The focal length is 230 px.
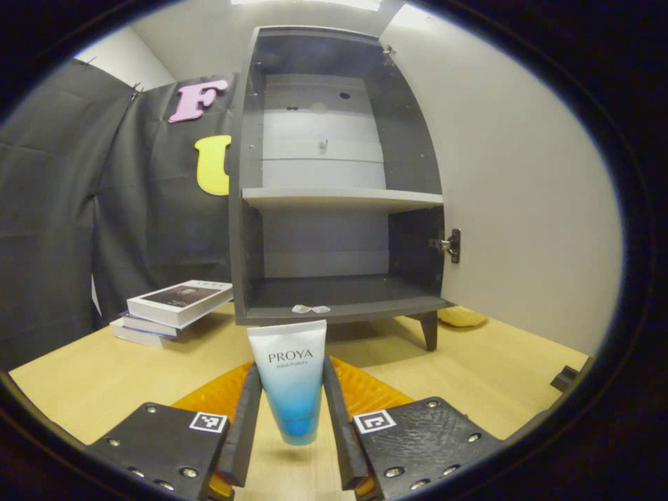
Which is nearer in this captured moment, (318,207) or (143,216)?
(318,207)

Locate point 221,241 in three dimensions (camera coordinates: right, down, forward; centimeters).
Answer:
(-43.6, -4.3, 78.7)

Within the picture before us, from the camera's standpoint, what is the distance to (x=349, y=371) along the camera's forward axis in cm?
12.1

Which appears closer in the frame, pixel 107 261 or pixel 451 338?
pixel 451 338

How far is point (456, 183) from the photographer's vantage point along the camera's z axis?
0.33 m

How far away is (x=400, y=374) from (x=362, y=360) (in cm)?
8.9

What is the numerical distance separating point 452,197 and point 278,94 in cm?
67.8

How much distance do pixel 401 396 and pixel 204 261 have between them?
88.4 cm

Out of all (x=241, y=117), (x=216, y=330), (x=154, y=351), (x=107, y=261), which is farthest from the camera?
(x=107, y=261)

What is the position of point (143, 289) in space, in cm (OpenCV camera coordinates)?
(-82.7, 20.2, 70.0)

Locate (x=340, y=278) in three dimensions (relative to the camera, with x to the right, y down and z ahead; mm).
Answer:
(19, 85, 590)

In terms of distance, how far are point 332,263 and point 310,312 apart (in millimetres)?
285

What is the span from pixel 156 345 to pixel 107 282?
0.66m

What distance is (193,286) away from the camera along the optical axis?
1.776ft

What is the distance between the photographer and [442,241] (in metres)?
0.38

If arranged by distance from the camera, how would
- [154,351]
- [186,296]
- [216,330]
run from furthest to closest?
1. [216,330]
2. [186,296]
3. [154,351]

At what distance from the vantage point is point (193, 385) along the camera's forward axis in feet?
0.86

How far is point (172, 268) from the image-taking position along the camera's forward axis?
0.74m

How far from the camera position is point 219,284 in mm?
582

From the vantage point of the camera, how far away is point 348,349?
0.45 metres

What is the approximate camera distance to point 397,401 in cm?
8.0

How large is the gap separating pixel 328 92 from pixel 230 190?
657mm

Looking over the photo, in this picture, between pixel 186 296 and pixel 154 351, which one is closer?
pixel 154 351
